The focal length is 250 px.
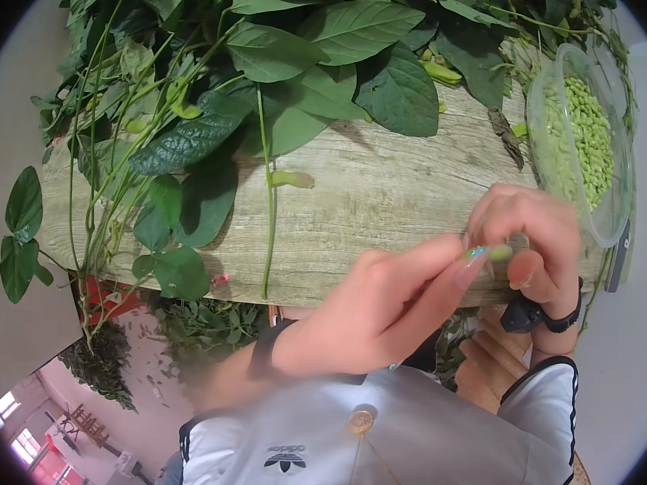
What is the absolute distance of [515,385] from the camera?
0.223m

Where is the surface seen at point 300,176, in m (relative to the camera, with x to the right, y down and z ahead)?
(-0.019, -0.053, 0.196)

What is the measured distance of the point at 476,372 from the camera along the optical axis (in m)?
0.751

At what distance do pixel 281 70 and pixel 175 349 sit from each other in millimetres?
1356

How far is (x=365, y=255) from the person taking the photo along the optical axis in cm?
13.9

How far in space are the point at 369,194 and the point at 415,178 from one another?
0.143ft

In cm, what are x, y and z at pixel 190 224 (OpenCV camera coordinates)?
(-11.6, -1.6, 19.6)

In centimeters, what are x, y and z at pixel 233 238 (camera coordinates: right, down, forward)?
(-7.9, -0.4, 20.9)

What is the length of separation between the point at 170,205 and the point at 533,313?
355mm

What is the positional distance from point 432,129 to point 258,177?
15.7 centimetres

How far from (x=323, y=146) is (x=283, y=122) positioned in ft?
0.132

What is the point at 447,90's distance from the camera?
0.181m

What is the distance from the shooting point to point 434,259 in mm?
116

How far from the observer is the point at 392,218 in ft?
0.670

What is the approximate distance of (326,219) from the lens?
0.674 feet

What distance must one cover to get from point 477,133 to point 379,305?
0.639 ft

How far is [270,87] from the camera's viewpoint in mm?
171

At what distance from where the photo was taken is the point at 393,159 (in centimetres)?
19.6
